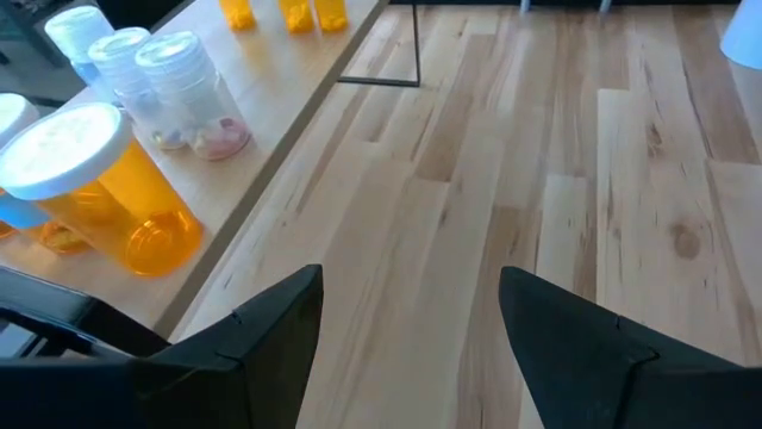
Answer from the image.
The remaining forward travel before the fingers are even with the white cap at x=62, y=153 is 3 cm.
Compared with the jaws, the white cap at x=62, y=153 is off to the left.
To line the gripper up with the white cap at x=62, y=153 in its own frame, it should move 12 cm to the left and 3 cm up.
